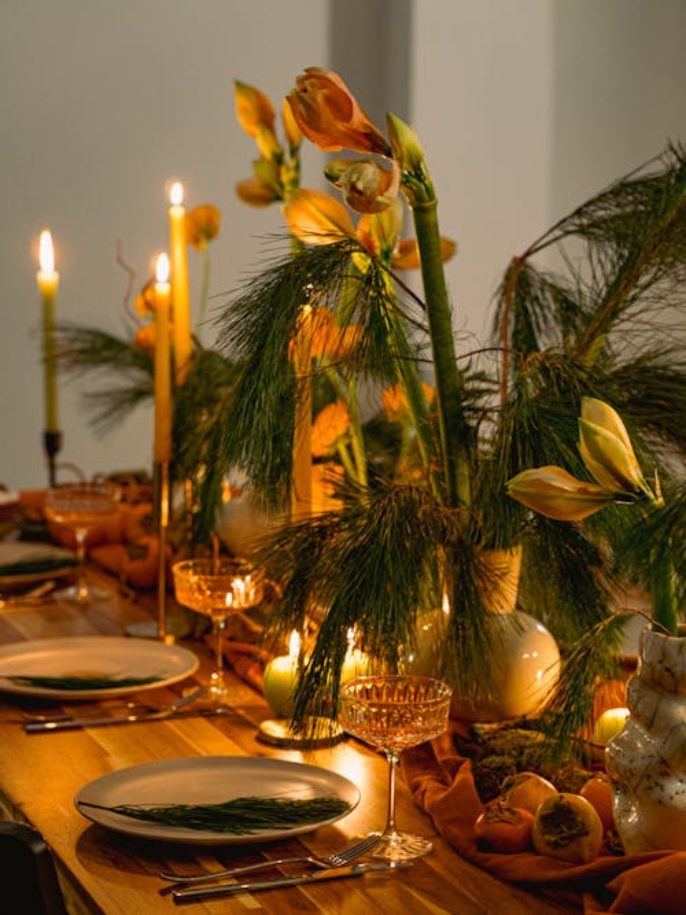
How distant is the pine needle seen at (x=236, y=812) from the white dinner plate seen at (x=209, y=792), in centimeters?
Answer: 9.1 cm
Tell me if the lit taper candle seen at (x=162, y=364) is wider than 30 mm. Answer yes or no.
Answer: No
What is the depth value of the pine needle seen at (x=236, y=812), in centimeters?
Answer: 197.5 cm
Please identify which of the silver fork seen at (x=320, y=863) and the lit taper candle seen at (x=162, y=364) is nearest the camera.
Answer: The silver fork
